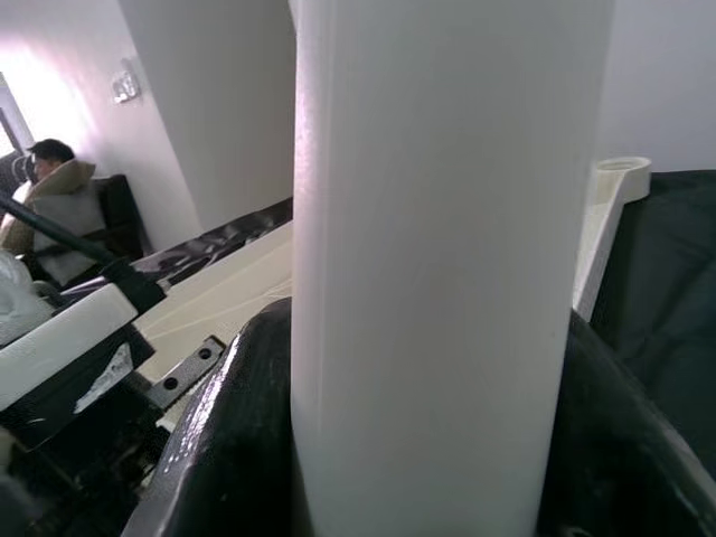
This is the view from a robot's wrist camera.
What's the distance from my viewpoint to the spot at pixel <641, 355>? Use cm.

25.5

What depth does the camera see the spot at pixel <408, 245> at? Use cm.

5.5

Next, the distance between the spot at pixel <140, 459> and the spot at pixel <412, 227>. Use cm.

15.5

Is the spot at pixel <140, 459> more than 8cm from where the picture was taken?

yes

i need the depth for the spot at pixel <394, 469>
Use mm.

55

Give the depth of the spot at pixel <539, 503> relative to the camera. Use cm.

6.0

